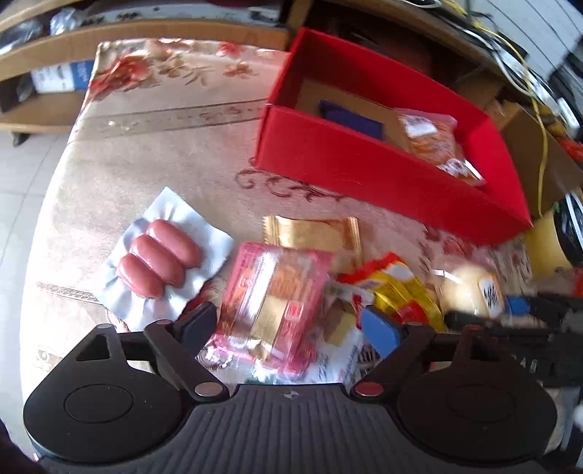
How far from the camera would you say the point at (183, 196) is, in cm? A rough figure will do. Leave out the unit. 19
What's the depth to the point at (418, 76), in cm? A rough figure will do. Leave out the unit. 26
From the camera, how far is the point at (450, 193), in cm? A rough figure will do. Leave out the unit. 20
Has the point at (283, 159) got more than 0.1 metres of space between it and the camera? Yep
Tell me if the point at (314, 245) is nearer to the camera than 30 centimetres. Yep
